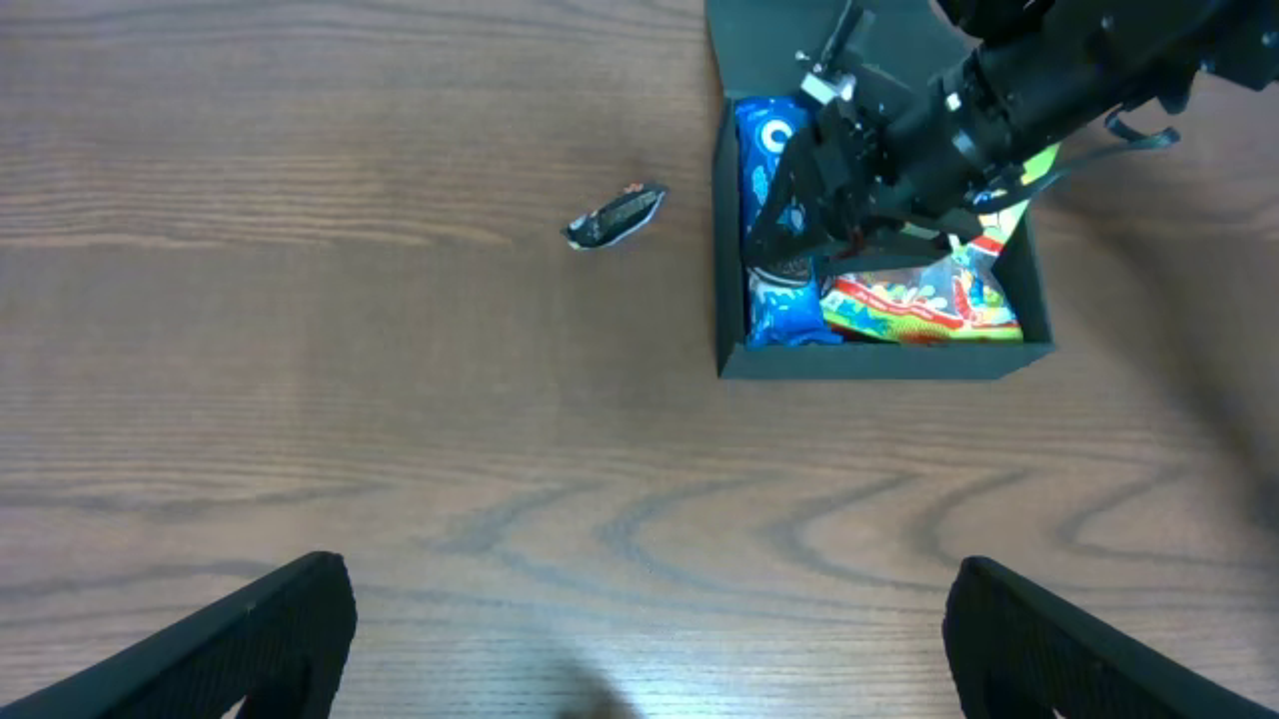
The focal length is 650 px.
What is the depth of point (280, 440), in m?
0.44
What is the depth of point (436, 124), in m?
0.52
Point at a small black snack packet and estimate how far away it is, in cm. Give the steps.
Pixel: (602, 228)
Edges: (573, 246), (664, 188)
Apparent size = sqrt((664 - 573)^2 + (246 - 188)^2) = 108 px
Physical size ≈ 8.2 cm
Depth = focal length * physical size / apparent size = 650 * 8.2 / 108 = 49.4 cm
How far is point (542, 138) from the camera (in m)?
0.52
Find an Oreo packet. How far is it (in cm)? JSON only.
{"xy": [788, 322], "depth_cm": 38.6}
